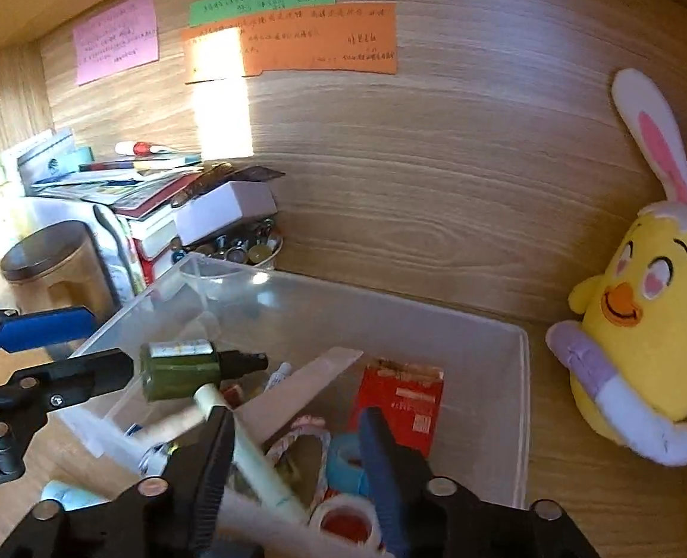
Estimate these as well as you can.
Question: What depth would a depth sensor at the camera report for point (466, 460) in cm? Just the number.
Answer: 21.2

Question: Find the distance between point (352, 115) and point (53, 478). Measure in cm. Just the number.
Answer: 37.7

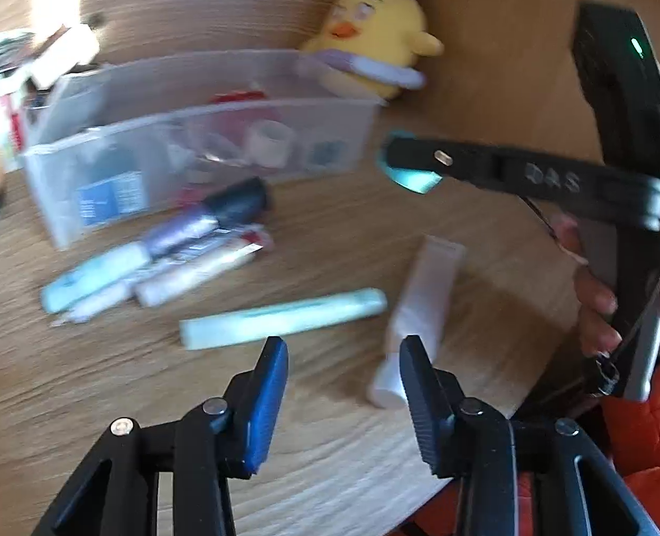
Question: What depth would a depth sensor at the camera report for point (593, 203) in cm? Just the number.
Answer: 8.6

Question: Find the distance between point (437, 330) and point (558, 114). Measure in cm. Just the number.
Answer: 30.7

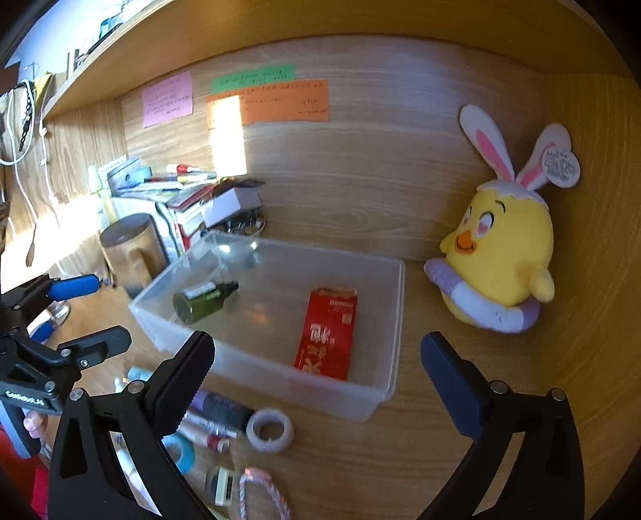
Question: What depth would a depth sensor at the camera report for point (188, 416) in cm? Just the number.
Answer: 17.4

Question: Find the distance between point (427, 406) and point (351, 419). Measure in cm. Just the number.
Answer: 7.5

